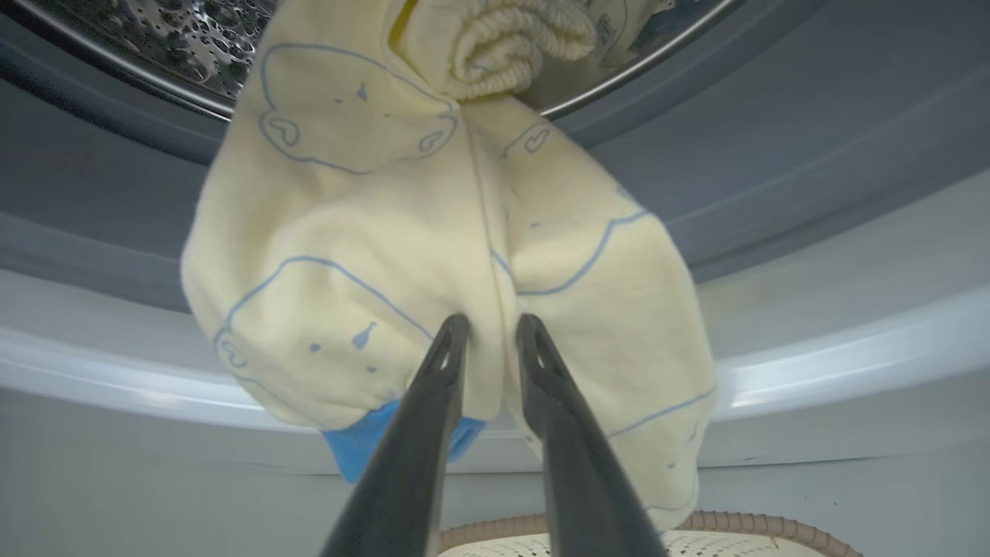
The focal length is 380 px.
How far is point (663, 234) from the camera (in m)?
0.090
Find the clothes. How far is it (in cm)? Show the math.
Location: (371, 309)
Opposite edges: (199, 199), (690, 276)
Apparent size = √((690 − 199)² + (276 − 199)²) = 497 px
True size ≈ 12.8 cm
Depth = focal length × true size / apparent size = 380 × 12.8 / 497 = 9.8 cm
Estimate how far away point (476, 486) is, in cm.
25.8
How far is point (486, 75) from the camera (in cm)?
13.5
